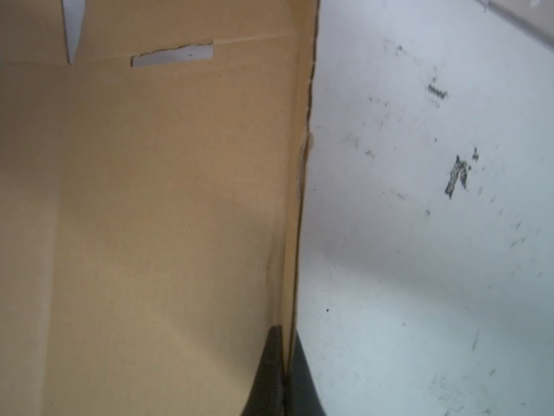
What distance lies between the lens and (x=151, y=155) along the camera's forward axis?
0.137m

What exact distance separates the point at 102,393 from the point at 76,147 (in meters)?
0.135

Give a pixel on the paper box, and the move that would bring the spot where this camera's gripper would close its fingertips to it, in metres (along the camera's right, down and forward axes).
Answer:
[131, 215], offset (-0.085, -0.045, 0.041)

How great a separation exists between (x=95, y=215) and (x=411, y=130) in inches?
11.23

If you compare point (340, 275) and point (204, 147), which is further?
point (340, 275)

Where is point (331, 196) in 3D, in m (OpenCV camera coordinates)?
(0.053, -0.010, 0.224)

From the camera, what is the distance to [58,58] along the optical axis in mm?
151

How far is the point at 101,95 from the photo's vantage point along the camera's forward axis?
0.146 metres

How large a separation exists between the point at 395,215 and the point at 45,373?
11.09 inches

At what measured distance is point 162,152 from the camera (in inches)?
5.33

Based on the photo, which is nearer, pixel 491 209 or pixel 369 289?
pixel 369 289

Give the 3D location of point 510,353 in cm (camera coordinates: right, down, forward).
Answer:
(24.4, 14.1, 23.8)

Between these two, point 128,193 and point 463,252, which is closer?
point 128,193

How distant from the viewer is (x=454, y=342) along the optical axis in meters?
0.229

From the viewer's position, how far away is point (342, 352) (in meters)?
0.210

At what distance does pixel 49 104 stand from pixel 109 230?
8.6 cm

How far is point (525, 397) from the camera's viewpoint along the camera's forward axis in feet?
0.771

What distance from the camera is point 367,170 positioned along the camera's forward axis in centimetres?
23.4
